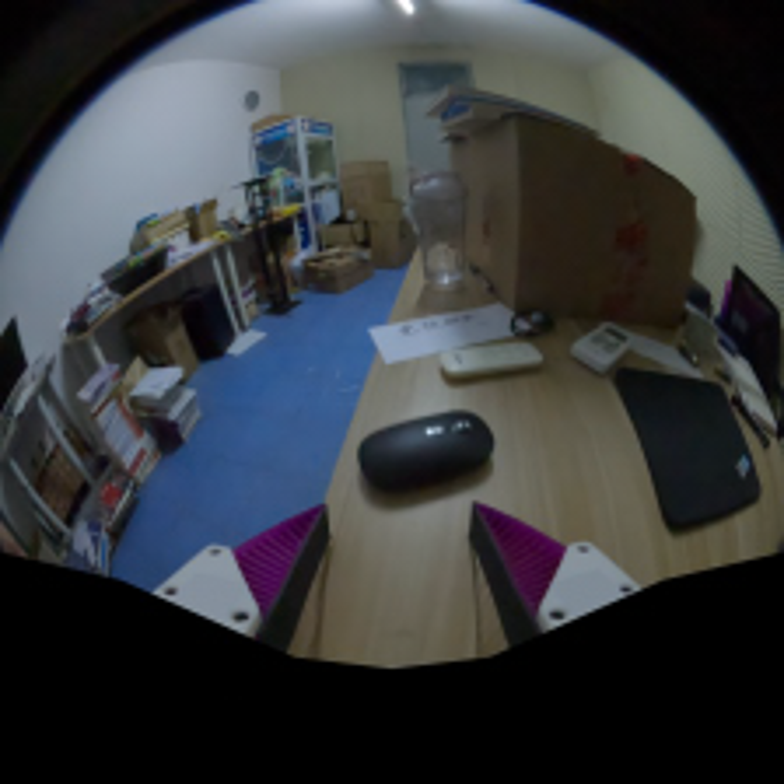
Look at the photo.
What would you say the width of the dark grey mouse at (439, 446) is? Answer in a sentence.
Width-wise, the dark grey mouse at (439, 446) comes in at 4.6 centimeters.
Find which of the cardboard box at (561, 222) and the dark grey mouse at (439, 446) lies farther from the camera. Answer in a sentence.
Ranking the cardboard box at (561, 222) and the dark grey mouse at (439, 446) by depth, the farther comes out as the cardboard box.
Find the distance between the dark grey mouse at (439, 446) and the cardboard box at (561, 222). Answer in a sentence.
Measured point to point, the dark grey mouse at (439, 446) and the cardboard box at (561, 222) are 34.5 centimeters apart.
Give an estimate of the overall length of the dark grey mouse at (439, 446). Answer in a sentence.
The real-world length of the dark grey mouse at (439, 446) comes to approximately 9.9 centimeters.
